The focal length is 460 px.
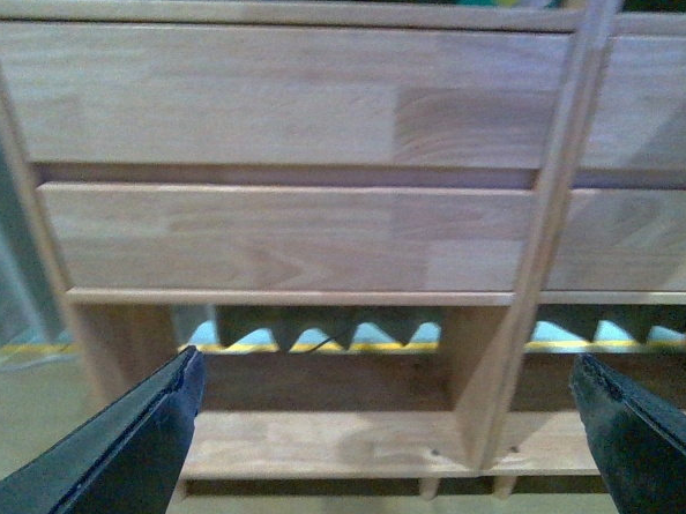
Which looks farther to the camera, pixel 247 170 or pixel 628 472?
pixel 247 170

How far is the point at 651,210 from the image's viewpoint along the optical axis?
526mm

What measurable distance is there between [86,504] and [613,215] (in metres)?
0.586

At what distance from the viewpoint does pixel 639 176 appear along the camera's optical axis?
1.677ft

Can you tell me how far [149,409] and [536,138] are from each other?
48.2 cm

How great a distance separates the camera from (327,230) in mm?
516

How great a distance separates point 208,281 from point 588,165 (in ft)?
1.464

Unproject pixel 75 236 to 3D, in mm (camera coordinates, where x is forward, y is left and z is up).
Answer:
(516, 301, 23)

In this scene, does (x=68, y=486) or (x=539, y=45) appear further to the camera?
(x=539, y=45)

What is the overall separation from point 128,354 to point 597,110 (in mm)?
735

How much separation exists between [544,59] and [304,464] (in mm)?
668

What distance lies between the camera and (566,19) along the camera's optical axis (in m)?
0.424

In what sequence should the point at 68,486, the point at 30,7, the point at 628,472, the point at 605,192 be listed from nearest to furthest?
the point at 68,486
the point at 628,472
the point at 30,7
the point at 605,192

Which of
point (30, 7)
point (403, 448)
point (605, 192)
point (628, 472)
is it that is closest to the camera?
point (628, 472)

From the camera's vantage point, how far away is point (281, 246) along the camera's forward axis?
1.726 ft

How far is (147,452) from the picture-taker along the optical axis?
0.077 metres

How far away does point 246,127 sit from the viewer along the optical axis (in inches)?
18.09

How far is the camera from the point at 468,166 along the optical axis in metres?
0.491

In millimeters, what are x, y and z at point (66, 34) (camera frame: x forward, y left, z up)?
(419, 250, 201)

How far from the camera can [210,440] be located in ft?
2.602

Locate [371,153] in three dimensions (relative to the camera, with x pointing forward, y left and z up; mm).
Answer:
(475, -29, 106)

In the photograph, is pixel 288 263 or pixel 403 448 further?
pixel 403 448

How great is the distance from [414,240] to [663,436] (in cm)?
45.5
